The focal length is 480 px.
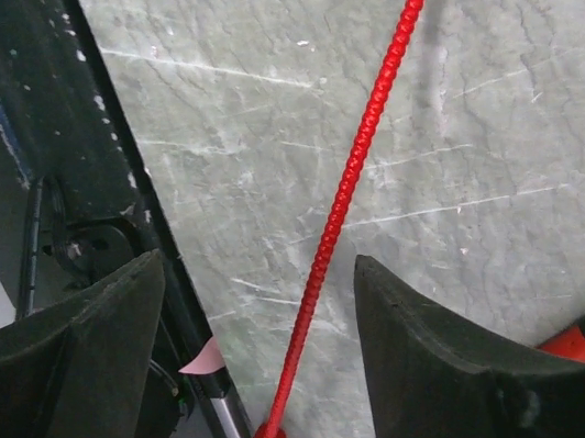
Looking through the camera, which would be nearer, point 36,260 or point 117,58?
point 117,58

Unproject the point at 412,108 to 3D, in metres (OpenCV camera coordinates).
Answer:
(0.043, -0.040, 0.172)

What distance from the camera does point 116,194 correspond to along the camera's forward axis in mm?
229

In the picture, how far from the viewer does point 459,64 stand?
161 mm

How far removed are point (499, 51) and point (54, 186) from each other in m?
0.208

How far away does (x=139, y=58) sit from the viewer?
193 mm

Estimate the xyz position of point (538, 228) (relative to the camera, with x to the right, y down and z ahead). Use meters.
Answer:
(0.090, 0.003, 0.179)

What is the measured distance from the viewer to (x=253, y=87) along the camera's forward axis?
0.185m

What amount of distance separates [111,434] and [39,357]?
42 mm

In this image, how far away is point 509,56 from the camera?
0.155m

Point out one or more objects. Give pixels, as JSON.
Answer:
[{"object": "loose straight red cable", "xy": [350, 165]}]

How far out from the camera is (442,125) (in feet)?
0.562

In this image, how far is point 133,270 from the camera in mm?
125

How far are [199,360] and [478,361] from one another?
0.709 feet

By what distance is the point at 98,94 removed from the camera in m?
0.207

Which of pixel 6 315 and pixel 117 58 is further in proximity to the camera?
pixel 6 315

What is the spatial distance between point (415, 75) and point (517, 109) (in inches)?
1.41

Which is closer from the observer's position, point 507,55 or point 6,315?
point 507,55
